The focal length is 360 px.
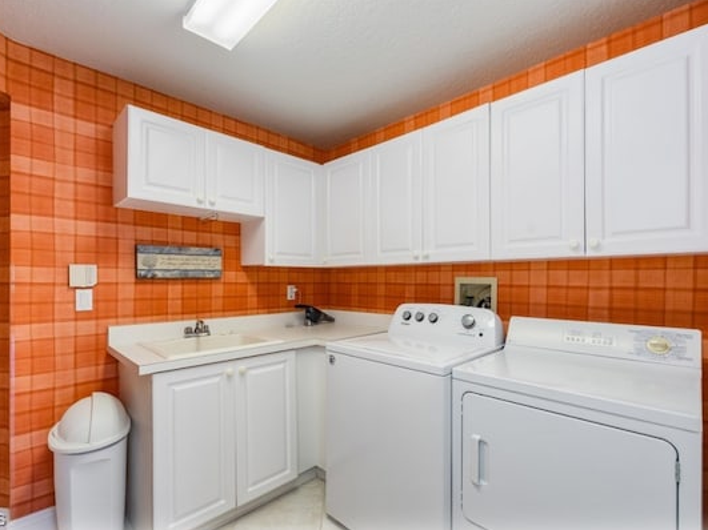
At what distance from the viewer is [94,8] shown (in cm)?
141

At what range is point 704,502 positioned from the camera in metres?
1.43

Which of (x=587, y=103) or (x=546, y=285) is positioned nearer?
(x=587, y=103)

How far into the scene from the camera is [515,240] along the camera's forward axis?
1597 millimetres

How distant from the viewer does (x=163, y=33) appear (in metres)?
1.55

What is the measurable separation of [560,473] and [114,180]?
2346 millimetres

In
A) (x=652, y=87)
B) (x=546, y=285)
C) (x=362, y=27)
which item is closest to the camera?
(x=652, y=87)

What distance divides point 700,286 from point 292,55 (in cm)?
200

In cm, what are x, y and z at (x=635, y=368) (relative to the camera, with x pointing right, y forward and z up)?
(107, 139, -39)

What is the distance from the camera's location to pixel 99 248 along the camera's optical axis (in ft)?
6.06

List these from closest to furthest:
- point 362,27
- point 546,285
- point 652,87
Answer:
point 652,87, point 362,27, point 546,285

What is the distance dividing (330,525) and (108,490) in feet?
3.39

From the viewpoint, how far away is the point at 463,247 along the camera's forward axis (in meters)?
1.77

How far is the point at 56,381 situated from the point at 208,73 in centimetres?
172

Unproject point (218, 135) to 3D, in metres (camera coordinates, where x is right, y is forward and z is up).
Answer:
(-0.77, 2.00, 0.73)

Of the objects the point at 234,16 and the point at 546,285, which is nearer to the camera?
the point at 234,16

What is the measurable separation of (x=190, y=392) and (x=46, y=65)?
5.61 ft

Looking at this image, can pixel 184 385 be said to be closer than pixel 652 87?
No

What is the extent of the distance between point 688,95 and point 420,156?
1.05 metres

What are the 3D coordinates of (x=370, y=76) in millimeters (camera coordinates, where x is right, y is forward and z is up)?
(83, 1903, 1000)

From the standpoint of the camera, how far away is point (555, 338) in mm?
1626

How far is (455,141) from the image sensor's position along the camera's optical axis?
1.80 metres

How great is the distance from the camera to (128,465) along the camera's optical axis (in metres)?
1.75
